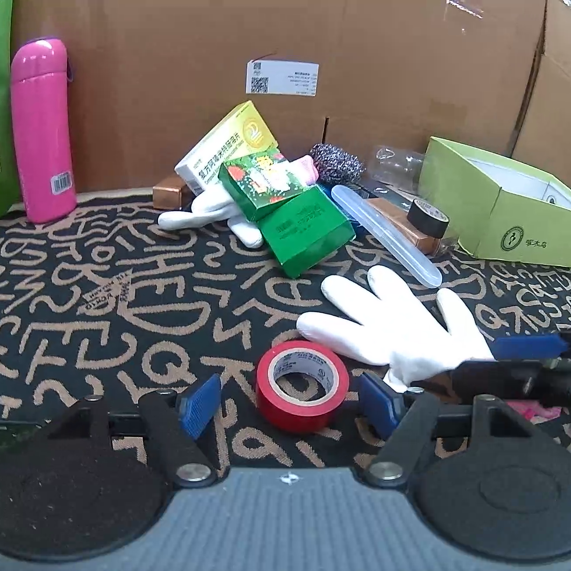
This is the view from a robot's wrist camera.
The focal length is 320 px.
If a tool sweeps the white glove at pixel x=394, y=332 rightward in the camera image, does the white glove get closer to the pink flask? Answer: no
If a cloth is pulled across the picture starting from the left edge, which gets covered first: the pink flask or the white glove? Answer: the pink flask
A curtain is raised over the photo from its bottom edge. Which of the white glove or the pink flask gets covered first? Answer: the white glove
